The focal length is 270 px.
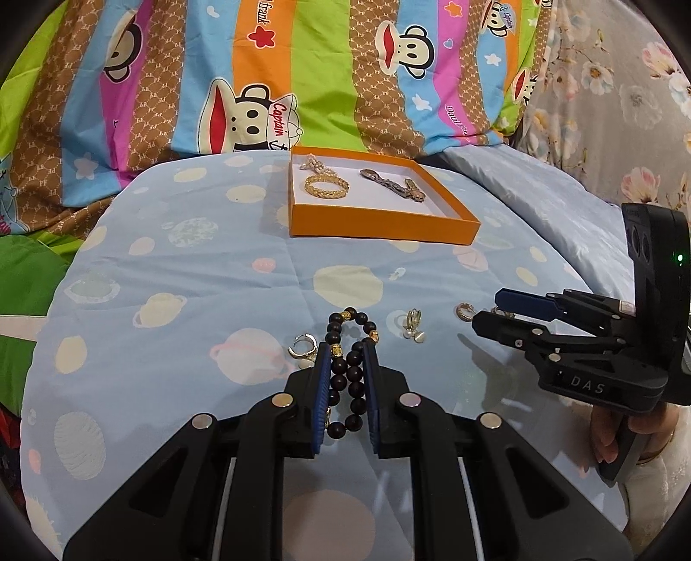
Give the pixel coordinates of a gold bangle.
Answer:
(326,187)

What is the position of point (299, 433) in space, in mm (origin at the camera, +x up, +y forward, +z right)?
(-42, 63, -12)

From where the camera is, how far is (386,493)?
10.3 cm

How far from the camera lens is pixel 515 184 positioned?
46.1 cm

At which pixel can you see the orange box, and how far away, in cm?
(380, 225), 24.8 cm

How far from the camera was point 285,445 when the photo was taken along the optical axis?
0.198 feet

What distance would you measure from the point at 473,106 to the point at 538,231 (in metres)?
0.563

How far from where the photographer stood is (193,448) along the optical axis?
0.159 feet

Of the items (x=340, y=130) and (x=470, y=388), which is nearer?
(x=470, y=388)

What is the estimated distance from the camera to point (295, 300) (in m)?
0.188

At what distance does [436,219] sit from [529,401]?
19.1 centimetres

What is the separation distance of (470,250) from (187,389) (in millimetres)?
299

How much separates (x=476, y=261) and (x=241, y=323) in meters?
0.241

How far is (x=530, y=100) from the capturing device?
0.738 meters

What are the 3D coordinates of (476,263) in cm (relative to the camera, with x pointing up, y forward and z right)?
(1.8, 26.4, 14.3)

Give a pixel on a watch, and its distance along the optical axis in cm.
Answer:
(393, 185), 36.1 cm

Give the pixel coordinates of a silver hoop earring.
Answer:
(302, 347)

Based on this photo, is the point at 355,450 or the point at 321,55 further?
the point at 321,55

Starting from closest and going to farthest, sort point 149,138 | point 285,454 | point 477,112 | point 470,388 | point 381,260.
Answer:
point 285,454, point 470,388, point 381,260, point 149,138, point 477,112

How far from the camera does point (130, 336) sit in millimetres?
136

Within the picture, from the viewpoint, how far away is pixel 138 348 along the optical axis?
0.132 m

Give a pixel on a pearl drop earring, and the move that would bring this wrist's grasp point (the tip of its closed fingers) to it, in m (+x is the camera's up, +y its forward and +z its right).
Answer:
(412,327), offset (0.001, 0.055, 0.049)
